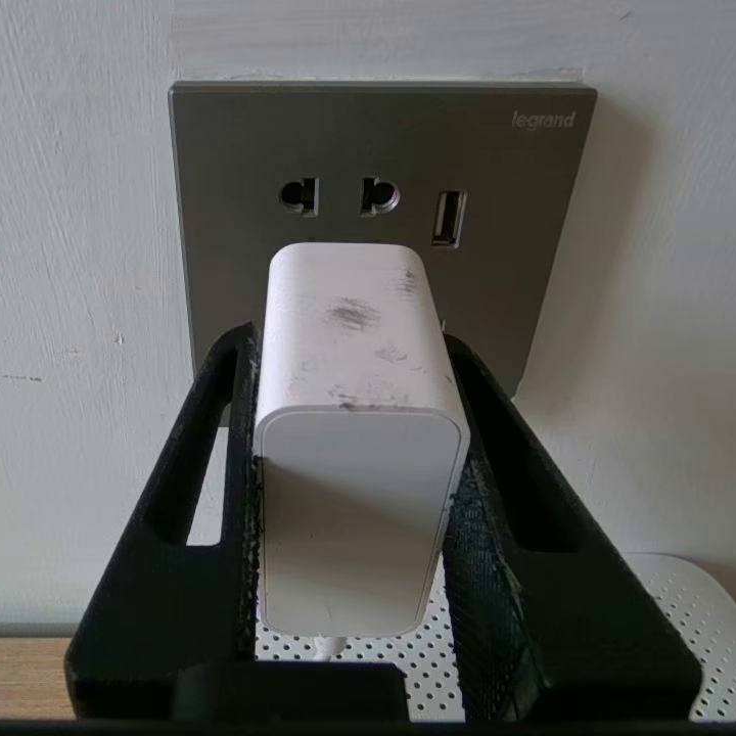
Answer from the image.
will need to grip the adapter at <358, 409>, how wide is it
Report lengths in centimeters. Round it.
about 3 centimeters
how long is the thing, the adapter at <358, 409>
Report lengths in centimeters. Round it.
about 7 centimeters
Which is farther away in this picture, the adapter at <358, 409> or the wall socket at <380, 153>?
the wall socket
